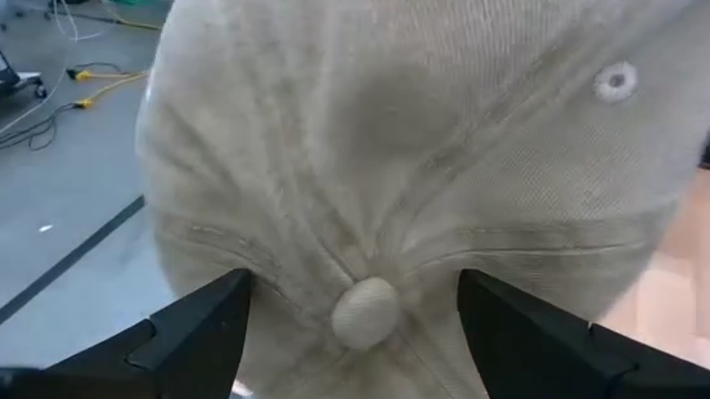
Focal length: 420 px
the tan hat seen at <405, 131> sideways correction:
1 centimeter right
